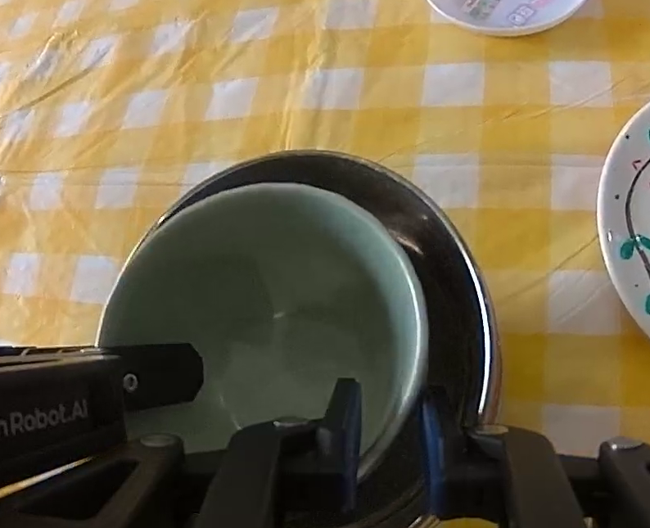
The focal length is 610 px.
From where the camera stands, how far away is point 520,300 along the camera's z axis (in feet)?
0.789

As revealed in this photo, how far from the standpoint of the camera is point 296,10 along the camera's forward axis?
0.344 metres

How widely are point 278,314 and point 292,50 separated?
20.3cm

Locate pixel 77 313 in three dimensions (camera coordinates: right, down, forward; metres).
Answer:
(-0.136, 0.027, 0.317)

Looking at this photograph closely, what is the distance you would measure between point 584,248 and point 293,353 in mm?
136

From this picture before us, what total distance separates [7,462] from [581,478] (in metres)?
0.092

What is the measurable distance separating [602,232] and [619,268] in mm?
16

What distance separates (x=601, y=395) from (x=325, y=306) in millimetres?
120

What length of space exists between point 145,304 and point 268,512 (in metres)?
0.110

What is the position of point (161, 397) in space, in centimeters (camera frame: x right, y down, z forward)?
(-4.4, 3.5, 15.7)

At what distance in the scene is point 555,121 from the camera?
26.3 cm

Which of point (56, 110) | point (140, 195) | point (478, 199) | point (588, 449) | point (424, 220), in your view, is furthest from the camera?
point (56, 110)

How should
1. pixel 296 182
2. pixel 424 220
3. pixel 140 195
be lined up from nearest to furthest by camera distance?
1. pixel 424 220
2. pixel 296 182
3. pixel 140 195

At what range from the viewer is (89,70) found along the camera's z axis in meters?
0.392

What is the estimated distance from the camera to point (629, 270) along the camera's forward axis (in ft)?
0.718

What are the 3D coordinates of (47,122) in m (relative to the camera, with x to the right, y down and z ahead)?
(-0.194, -0.096, 0.388)

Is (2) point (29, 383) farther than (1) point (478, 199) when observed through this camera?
No

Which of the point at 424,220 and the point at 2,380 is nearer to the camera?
the point at 2,380

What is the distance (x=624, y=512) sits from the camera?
7.0 cm

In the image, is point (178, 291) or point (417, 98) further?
point (417, 98)

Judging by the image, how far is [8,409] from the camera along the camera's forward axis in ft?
0.299

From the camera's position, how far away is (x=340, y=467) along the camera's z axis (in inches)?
3.65

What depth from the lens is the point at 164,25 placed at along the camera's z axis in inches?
15.00
